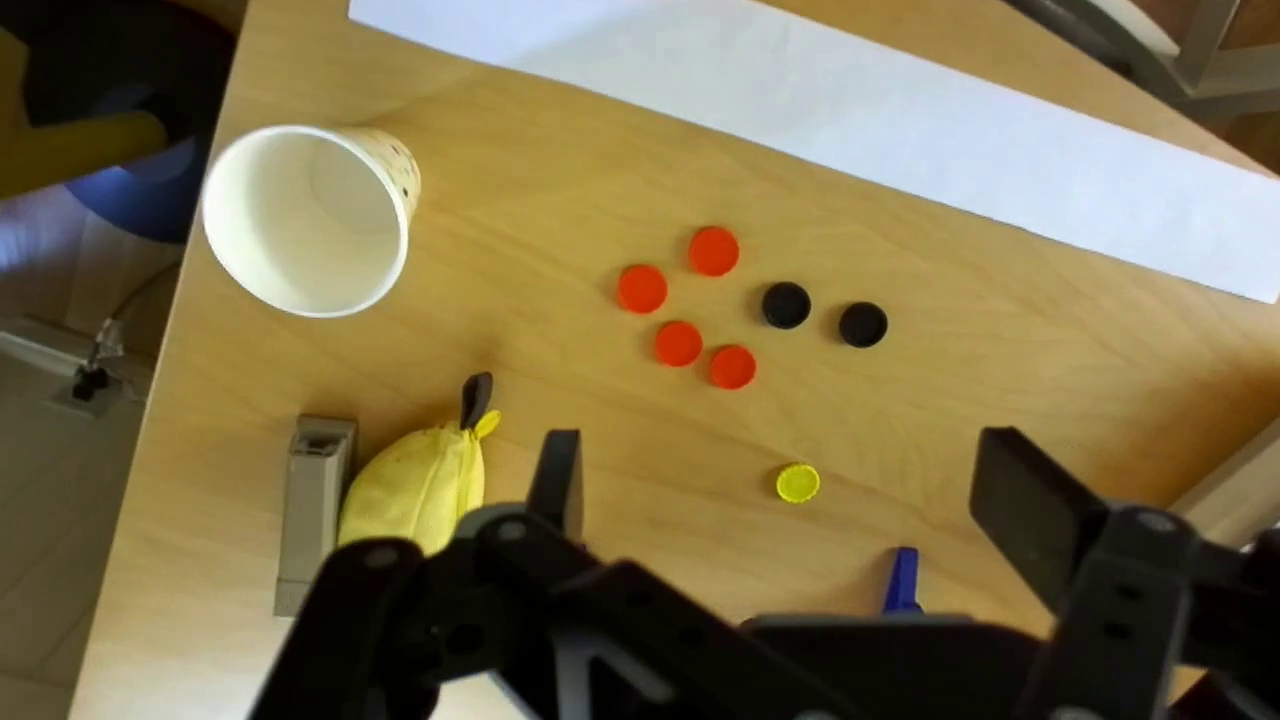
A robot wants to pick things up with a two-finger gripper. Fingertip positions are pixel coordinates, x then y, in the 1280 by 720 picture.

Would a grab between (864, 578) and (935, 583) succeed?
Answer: Yes

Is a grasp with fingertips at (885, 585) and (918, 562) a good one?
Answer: No

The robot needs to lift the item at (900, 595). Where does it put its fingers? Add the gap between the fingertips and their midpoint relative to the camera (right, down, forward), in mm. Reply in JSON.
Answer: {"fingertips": [[879, 576], [920, 583]], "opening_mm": 35, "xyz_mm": [203, 171, 583]}

